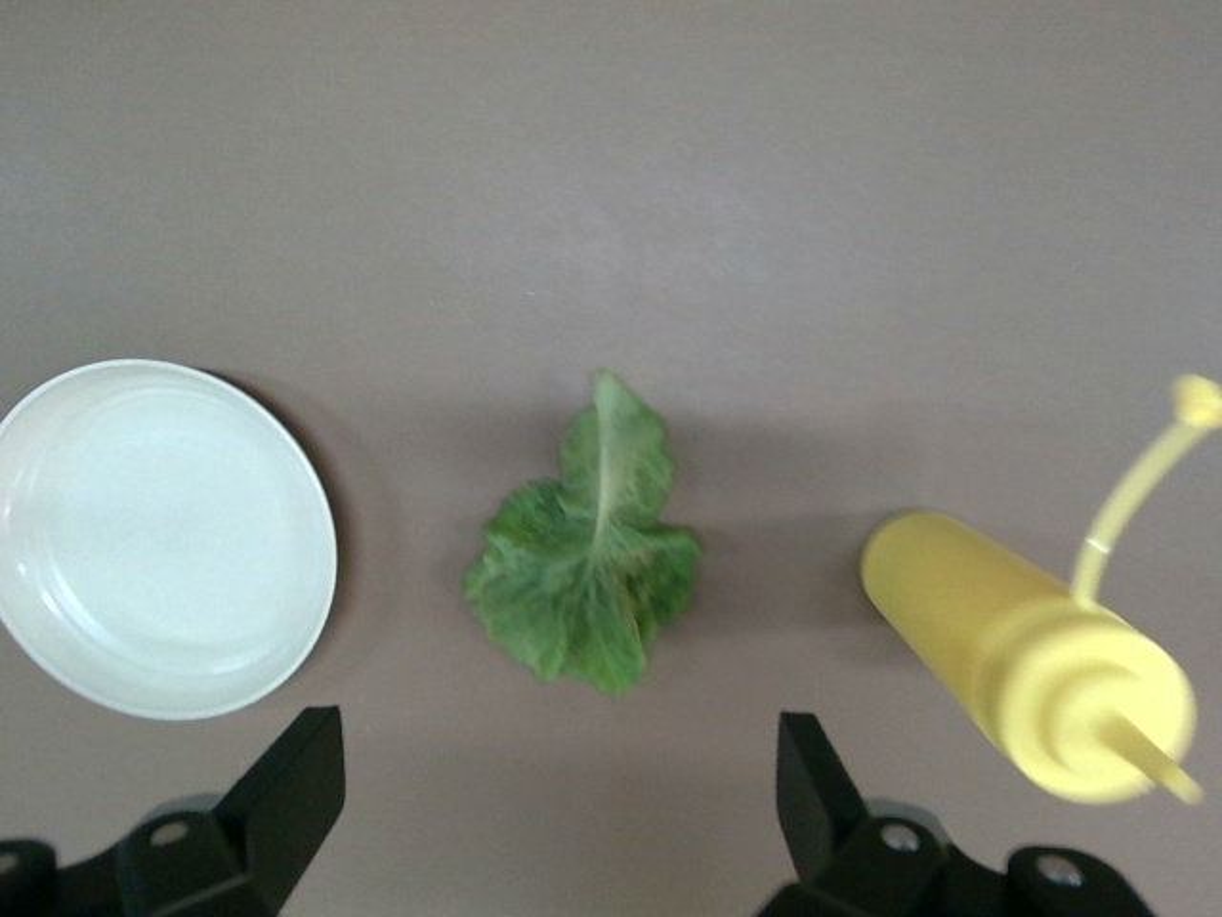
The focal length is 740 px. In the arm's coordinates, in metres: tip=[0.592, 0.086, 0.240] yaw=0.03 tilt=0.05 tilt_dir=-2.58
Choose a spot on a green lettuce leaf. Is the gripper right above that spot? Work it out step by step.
Green lettuce leaf: pixel (579, 577)
Going straight down, the gripper lands at: (609, 515)
Gap right in the picture ≈ -0.016 m
Gap up in the picture ≈ -0.034 m
Picture right, in the arm's axes = (cos(yaw), sin(yaw)) = (cos(0.03), sin(0.03)) = (1.000, 0.030)
Picture up, in the arm's axes = (-sin(yaw), cos(yaw)) = (-0.030, 1.000)
Move = gap right × picture right + gap up × picture up = -0.016 × (1.000, 0.030) + (-0.034) × (-0.030, 1.000) = (-0.015, -0.034) m
Target = tip + move = (0.592, 0.086) + (-0.015, -0.034) = (0.577, 0.052) m
Distance to move = √((-0.015)² + (-0.034)²) = 0.037 m
Lined up (within 0.02 m)? 0.037 ≥ 0.02, so no
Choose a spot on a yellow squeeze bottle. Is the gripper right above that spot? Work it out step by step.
Yellow squeeze bottle: pixel (1079, 698)
Going straight down, the gripper lands at: (609, 515)
Gap right in the picture ≈ 0.157 m
Gap up in the picture ≈ -0.028 m
Picture right, in the arm's axes = (cos(yaw), sin(yaw)) = (cos(0.03), sin(0.03)) = (1.000, 0.030)
Picture up, in the arm's axes = (-sin(yaw), cos(yaw)) = (-0.030, 1.000)
Move = gap right × picture right + gap up × picture up = 0.157 × (1.000, 0.030) + (-0.028) × (-0.030, 1.000) = (0.158, -0.023) m
Target = tip + move = (0.592, 0.086) + (0.158, -0.023) = (0.750, 0.063) m
Distance to move = √(0.158² + (-0.023)²) = 0.160 m
Lined up (within 0.02 m)? 0.160 ≥ 0.02, so no
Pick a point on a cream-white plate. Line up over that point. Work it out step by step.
Cream-white plate: pixel (167, 530)
Going straight down, the gripper lands at: (609, 515)
Gap right in the picture ≈ -0.246 m
Gap up in the picture ≈ -0.011 m
Picture right, in the arm's axes = (cos(yaw), sin(yaw)) = (cos(0.03), sin(0.03)) = (1.000, 0.030)
Picture up, in the arm's axes = (-sin(yaw), cos(yaw)) = (-0.030, 1.000)
Move = gap right × picture right + gap up × picture up = -0.246 × (1.000, 0.030) + (-0.011) × (-0.030, 1.000) = (-0.246, -0.018) m
Target = tip + move = (0.592, 0.086) + (-0.246, -0.018) = (0.346, 0.068) m
Distance to move = √((-0.246)² + (-0.018)²) = 0.247 m
Already lined up (within 0.02 m)? 0.247 ≥ 0.02, so no
